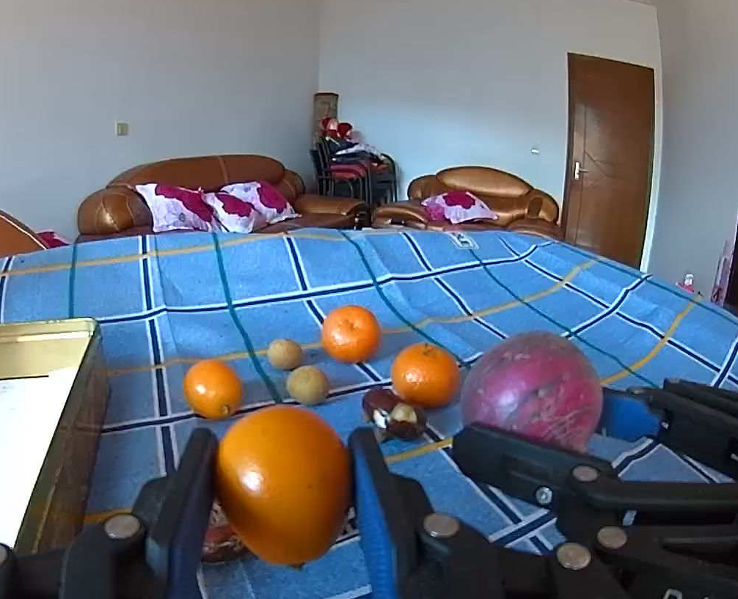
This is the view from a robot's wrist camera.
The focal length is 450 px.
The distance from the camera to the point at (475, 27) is 3.76m.
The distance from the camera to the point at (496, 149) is 4.02m.
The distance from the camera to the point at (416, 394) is 0.29m.
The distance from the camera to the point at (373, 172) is 4.05m.
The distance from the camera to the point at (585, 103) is 3.63m.
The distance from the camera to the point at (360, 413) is 0.29m.
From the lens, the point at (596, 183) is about 3.81m away.
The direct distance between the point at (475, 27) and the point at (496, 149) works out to 1.26m.
